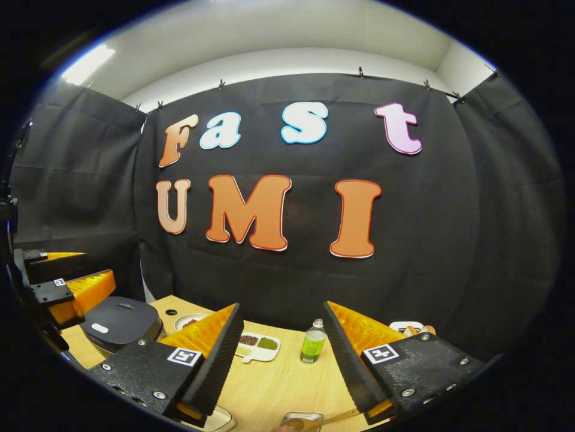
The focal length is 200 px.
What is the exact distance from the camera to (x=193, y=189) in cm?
78.3

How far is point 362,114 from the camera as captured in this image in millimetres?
656

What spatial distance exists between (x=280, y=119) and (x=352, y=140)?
0.314 metres

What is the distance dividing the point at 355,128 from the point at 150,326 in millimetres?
966

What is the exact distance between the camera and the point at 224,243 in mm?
744

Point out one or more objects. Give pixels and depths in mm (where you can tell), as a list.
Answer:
- wire chopstick holder (302, 417)
- cooker (120, 324)
- green bottle (312, 342): 394 mm
- wooden table (278, 384)

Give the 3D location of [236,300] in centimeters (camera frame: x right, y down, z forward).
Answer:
(-21.6, 41.1, 72.7)

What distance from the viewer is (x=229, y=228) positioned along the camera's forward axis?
742mm

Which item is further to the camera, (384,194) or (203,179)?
(203,179)

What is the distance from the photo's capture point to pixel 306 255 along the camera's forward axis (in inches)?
26.24

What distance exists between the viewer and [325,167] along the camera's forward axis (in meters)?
0.667

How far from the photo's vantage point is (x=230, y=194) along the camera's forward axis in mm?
737

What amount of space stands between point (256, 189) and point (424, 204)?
2.104 feet

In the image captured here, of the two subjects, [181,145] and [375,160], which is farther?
[181,145]

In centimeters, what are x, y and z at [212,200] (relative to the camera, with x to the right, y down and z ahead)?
(-31.1, -7.3, 75.4)

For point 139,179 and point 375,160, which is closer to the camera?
point 375,160

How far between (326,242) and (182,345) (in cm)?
61.3

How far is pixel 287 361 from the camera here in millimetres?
421
